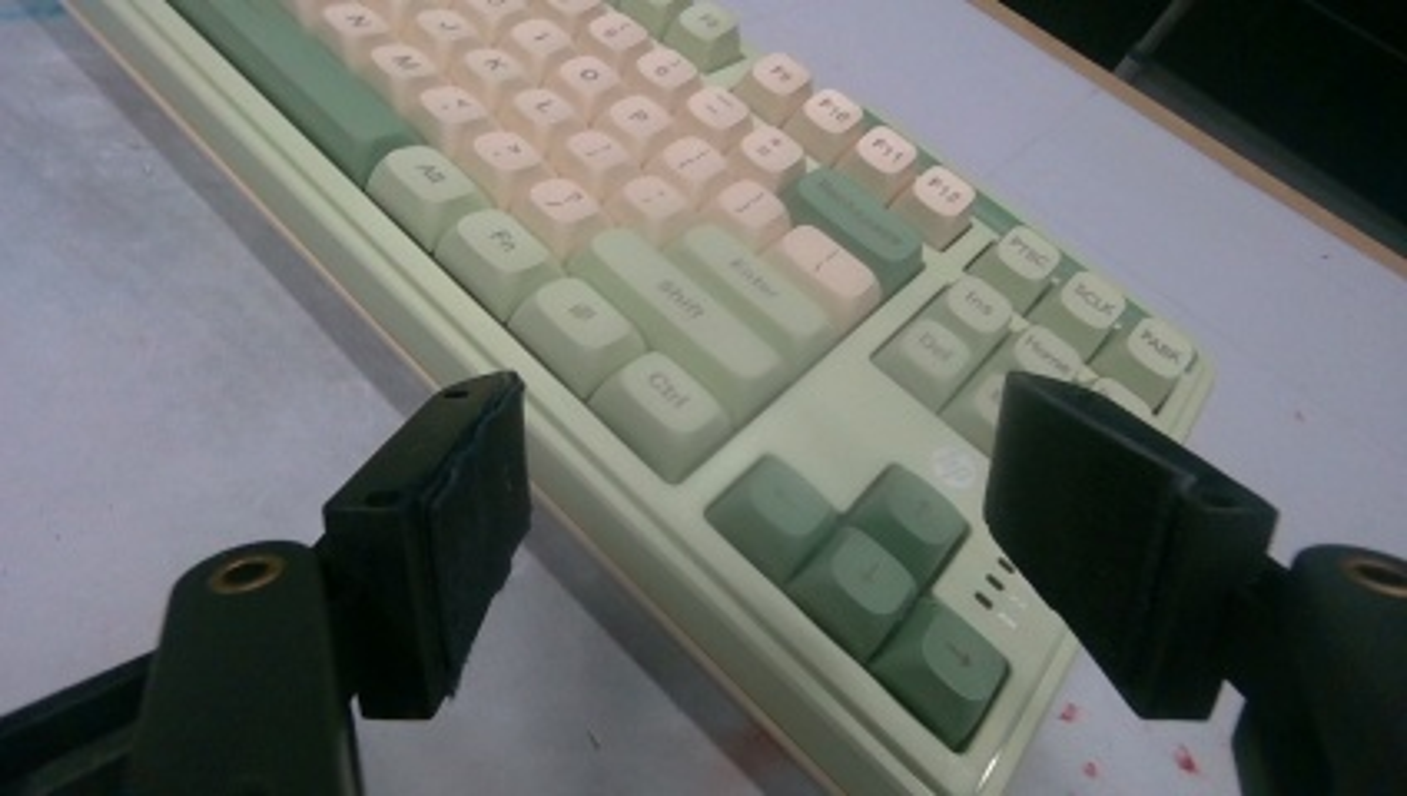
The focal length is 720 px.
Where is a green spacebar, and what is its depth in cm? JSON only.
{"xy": [287, 61], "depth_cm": 16.2}
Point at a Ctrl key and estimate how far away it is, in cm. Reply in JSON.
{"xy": [658, 406], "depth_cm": 13.2}
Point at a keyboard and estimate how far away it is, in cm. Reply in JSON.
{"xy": [622, 217], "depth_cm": 16.3}
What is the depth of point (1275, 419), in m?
0.24
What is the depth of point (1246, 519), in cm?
6.5
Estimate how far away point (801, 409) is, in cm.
14.8
